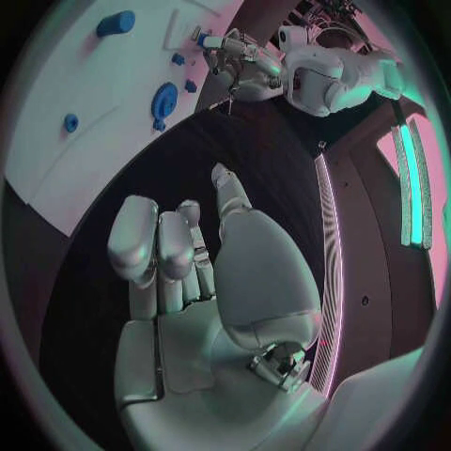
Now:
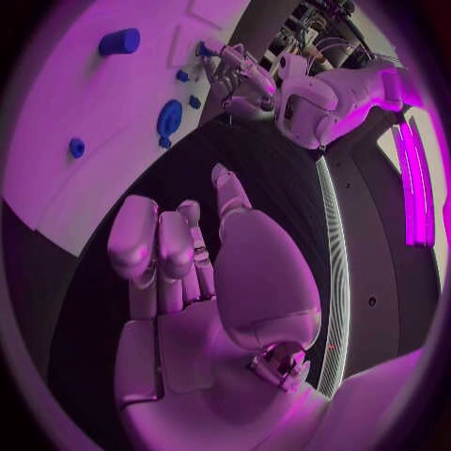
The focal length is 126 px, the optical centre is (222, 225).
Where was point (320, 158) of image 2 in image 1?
[319, 156]
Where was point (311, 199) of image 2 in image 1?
[308, 196]
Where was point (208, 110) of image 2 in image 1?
[206, 95]
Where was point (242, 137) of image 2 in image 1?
[241, 129]
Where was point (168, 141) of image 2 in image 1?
[163, 124]
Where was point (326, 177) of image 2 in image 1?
[324, 174]
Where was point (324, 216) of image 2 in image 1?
[321, 214]
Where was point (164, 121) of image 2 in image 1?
[159, 104]
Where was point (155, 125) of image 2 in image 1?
[149, 107]
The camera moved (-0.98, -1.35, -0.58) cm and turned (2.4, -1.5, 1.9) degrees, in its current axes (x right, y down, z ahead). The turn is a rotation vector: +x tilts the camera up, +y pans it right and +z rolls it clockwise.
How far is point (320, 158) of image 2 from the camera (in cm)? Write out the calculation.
Match in image 1: (319, 156)
Lens distortion: too large to triangulate
Depth by eye: about 201.6 cm
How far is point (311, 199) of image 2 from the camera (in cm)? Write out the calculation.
Match in image 1: (308, 196)
Lens distortion: too large to triangulate
Depth by eye: about 134.4 cm
